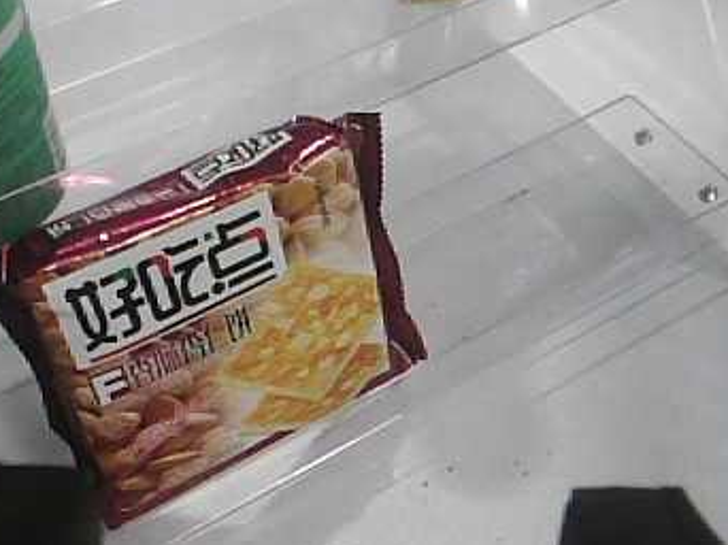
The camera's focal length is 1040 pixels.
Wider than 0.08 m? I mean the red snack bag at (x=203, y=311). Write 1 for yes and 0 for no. 1
